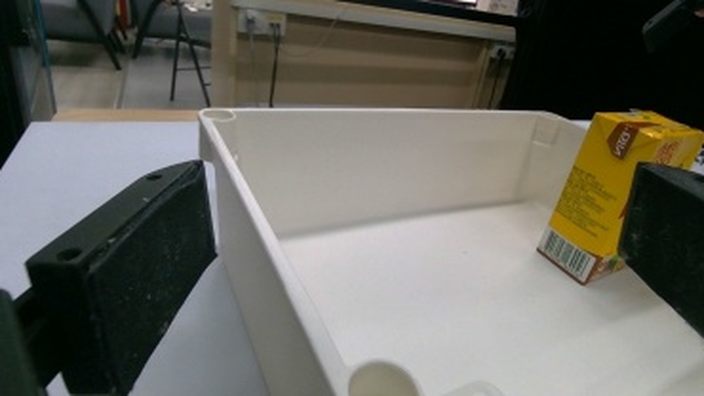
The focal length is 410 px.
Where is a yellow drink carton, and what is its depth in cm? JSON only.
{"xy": [634, 136], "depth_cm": 23.9}
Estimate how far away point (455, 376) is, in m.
0.196
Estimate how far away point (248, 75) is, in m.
1.560
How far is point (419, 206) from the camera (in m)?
0.323
